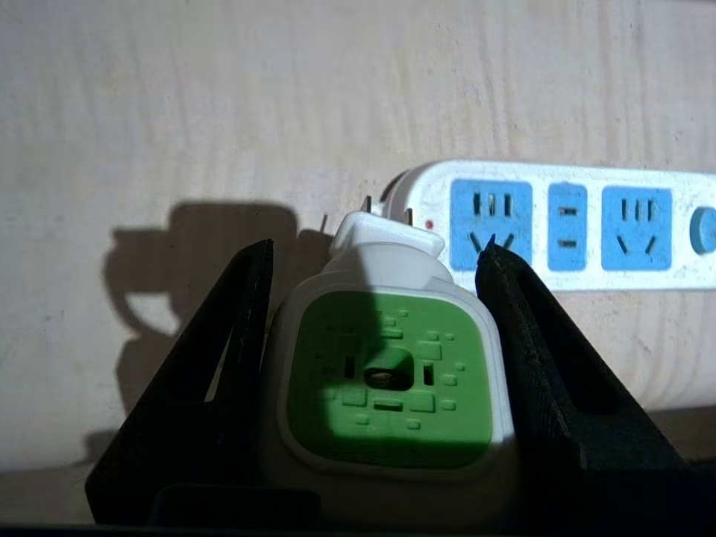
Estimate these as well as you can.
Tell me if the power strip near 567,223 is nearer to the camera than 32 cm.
yes
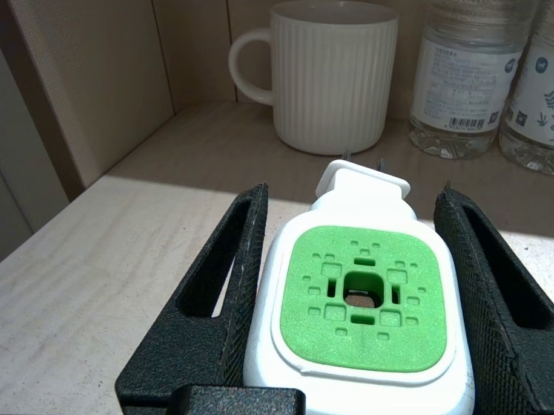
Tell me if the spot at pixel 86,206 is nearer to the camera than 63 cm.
yes
